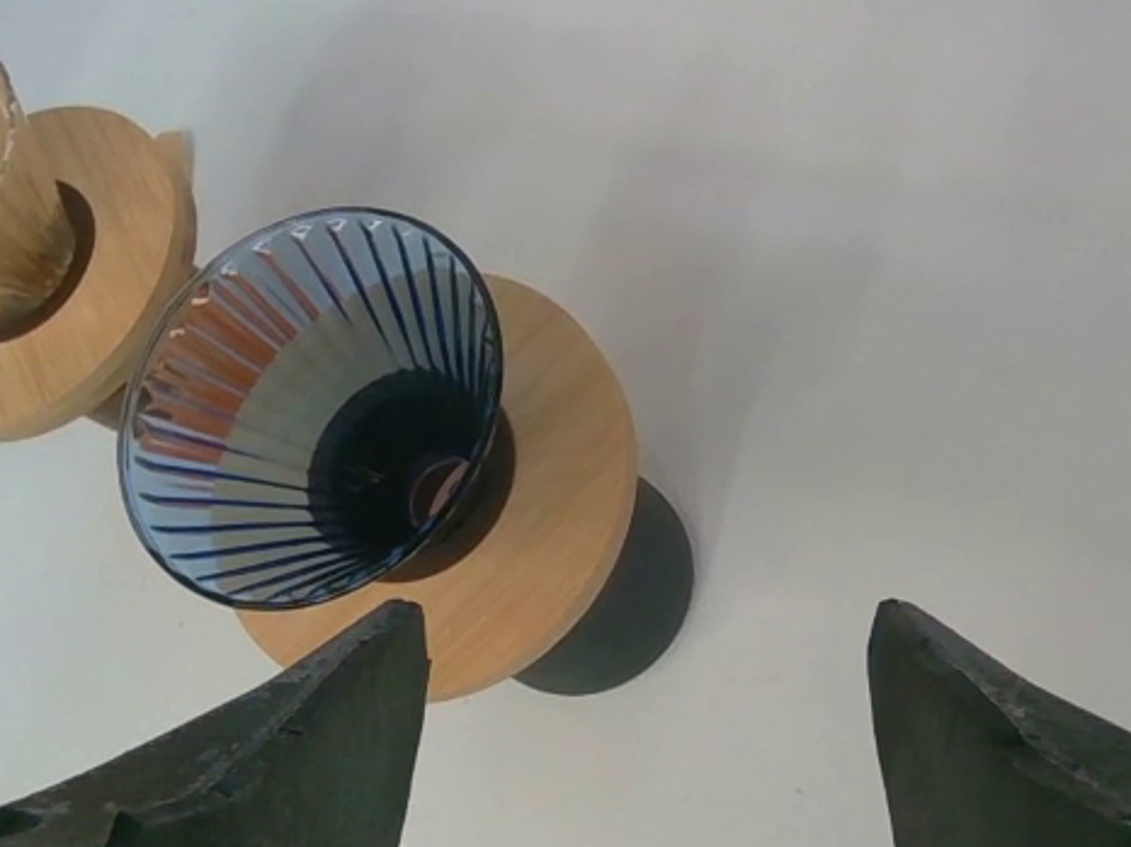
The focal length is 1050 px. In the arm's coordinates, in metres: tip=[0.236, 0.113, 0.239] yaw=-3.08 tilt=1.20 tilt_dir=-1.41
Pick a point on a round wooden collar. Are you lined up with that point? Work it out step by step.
Round wooden collar: pixel (503, 603)
Spot straight below the gripper: (822, 737)
Gap right in the image ≈ -0.063 m
Gap up in the image ≈ 0.024 m
Image right, in the arm's axes = (cos(yaw), sin(yaw)) = (cos(-3.08), sin(-3.08)) = (-0.998, -0.062)
Image up, in the arm's axes = (-sin(yaw), cos(yaw)) = (0.062, -0.998)
Move = gap right · image right + gap up · image up = -0.063 · (-0.998, -0.062) + 0.024 · (0.062, -0.998) = (0.064, -0.020) m
Goal = tip + move = (0.236, 0.113) + (0.064, -0.020) = (0.300, 0.093) m
Distance to move = √(0.064² + (-0.020)²) = 0.067 m
Lined up (within 0.02 m)? 0.067 ≥ 0.02, so no
